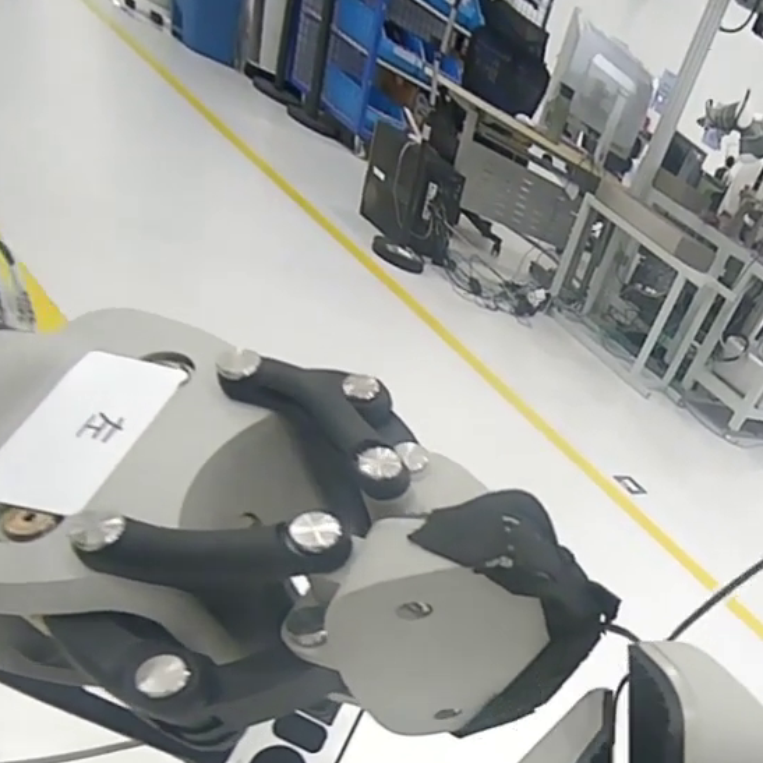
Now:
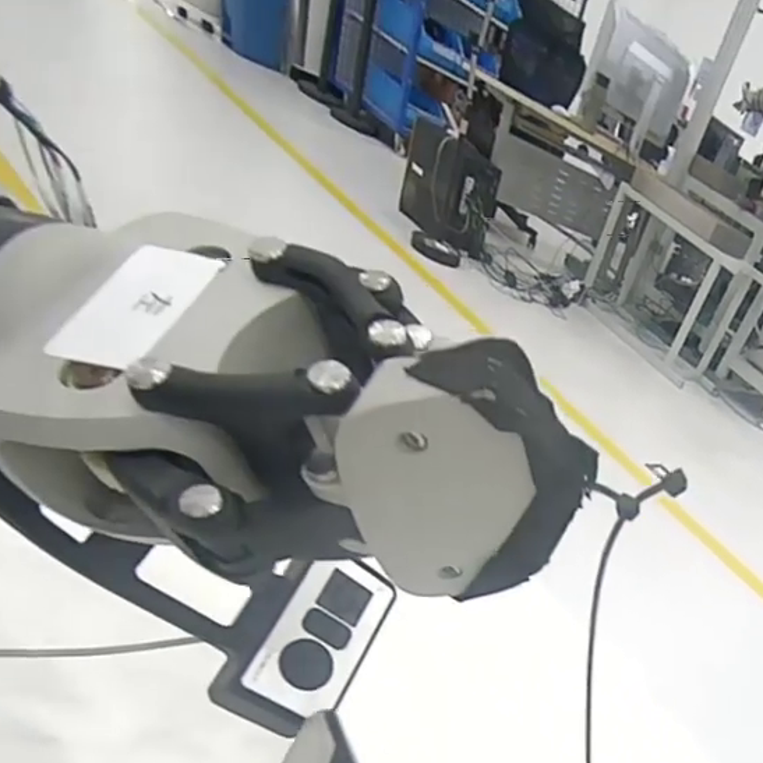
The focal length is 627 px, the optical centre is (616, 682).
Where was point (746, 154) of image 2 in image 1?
[709, 167]
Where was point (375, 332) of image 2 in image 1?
[367, 464]
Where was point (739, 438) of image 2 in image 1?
[705, 449]
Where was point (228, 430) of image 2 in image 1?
[195, 593]
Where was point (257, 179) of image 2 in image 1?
[209, 178]
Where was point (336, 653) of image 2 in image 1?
[310, 757]
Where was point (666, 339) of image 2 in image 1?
[632, 350]
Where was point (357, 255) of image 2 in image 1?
[316, 260]
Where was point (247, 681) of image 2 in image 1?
out of view
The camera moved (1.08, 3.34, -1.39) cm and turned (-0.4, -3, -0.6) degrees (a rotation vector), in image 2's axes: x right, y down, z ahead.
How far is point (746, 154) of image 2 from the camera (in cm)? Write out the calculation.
In image 1: (709, 167)
Lens distortion: small
Corrected for the turn = (709, 167) rotated by (0.4, 3, 0.6) degrees = (749, 156)
Shift in x = 749 - 746 = 3 px, too small to triangulate
Depth by eye ≈ 377.5 cm
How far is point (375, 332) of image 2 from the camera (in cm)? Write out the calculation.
In image 1: (367, 464)
Lens distortion: small
Corrected for the turn = (367, 464) rotated by (0.4, 3, 0.6) degrees = (406, 461)
Shift in y = 461 - 332 = 129 px
Pixels from centre = 461 - 682 = -221 px
Depth = (focal length × move down - pixels from centre × move ahead) / shift = (627 × 3.34 - (-221) × (-1.39)) / 129 = (2094.18 - 307.19) / 129 = 1786.99 / 129 = 13.9 cm
